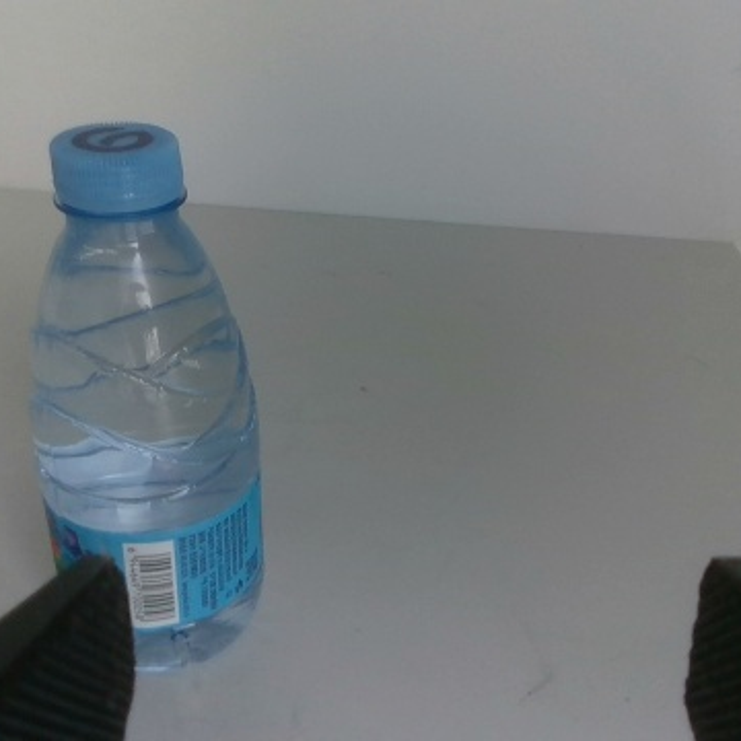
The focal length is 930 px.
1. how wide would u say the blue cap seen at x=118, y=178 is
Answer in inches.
1.1 in.
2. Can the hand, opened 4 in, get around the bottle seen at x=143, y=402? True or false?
True.
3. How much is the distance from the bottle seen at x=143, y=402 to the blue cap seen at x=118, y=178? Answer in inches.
2.3 in.
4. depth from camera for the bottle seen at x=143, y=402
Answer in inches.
9.5 in.
